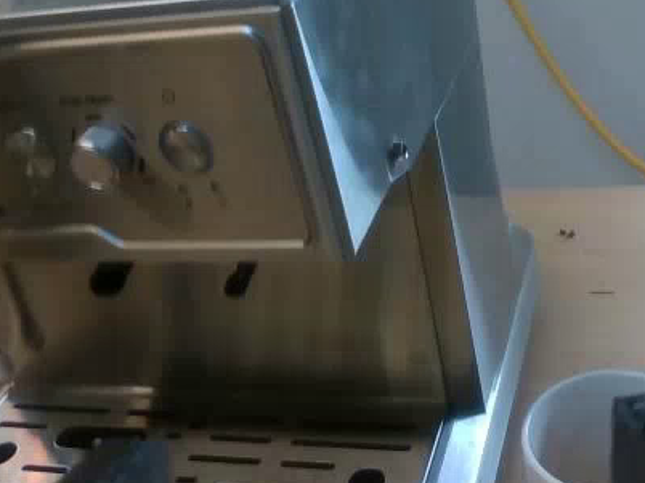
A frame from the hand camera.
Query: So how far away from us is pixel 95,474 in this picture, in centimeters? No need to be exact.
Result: 10
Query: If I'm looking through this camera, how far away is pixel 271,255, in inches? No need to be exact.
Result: 14
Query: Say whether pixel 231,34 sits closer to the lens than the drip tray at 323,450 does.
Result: Yes.
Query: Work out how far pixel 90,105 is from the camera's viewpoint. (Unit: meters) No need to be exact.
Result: 0.35
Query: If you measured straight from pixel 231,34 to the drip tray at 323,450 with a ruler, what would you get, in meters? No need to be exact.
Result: 0.27
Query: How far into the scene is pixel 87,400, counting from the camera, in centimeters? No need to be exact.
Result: 60
